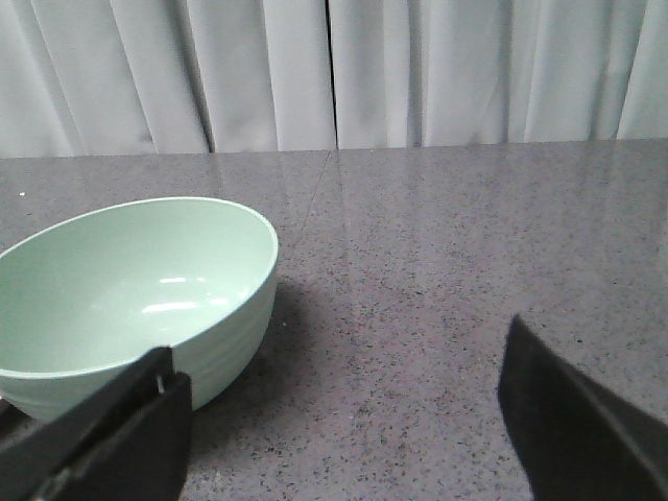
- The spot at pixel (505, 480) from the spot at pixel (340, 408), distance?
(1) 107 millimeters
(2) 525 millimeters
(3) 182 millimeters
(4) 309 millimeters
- 1
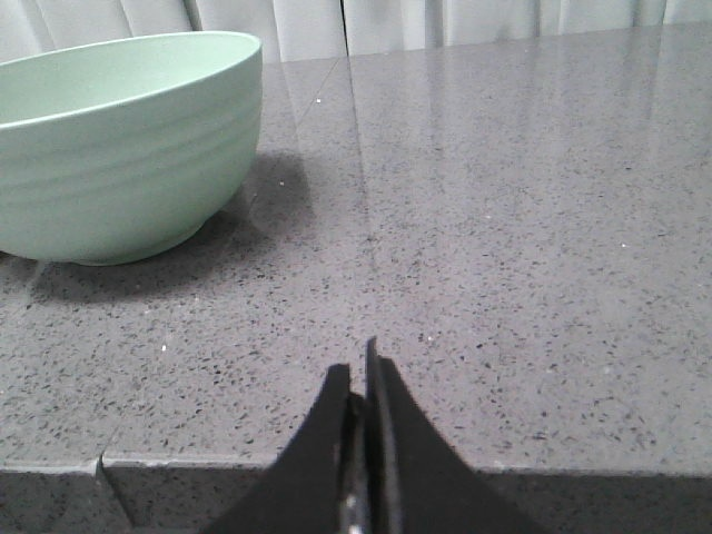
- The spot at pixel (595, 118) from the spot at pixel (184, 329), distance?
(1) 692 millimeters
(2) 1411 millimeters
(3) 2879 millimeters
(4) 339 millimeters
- 4
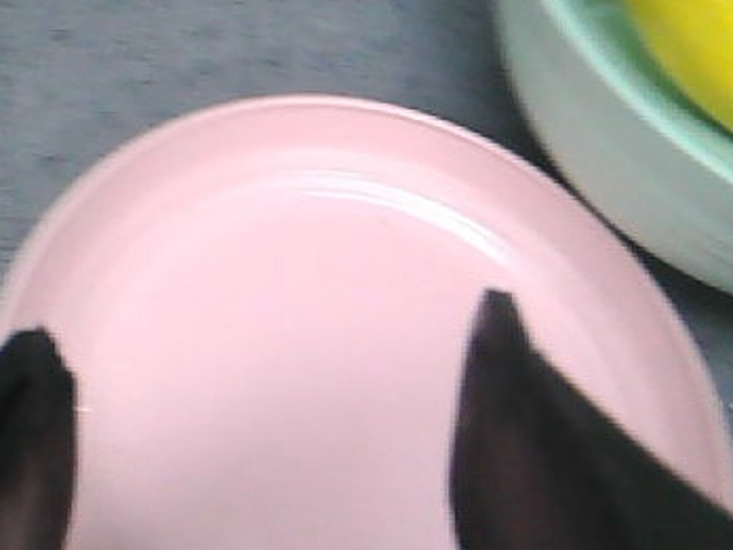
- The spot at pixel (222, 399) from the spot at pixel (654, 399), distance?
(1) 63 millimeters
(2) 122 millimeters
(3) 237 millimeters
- 2
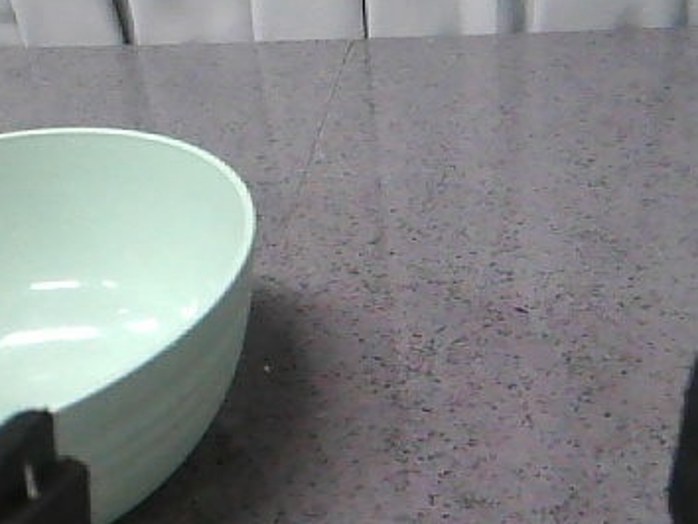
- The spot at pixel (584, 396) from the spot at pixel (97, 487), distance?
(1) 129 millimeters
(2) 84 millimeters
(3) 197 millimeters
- 3
